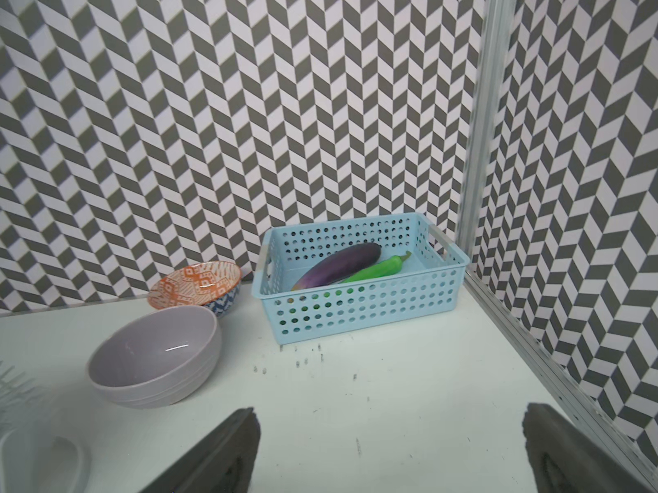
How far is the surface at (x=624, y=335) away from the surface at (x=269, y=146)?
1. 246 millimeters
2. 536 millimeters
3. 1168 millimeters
2
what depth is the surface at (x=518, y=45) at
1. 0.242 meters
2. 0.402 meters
2
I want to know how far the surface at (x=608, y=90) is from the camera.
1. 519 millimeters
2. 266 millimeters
2
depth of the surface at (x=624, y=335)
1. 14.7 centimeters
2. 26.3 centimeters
2
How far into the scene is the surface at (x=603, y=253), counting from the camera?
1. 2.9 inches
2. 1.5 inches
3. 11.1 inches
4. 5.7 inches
3
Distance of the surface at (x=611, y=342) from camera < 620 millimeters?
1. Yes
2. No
1
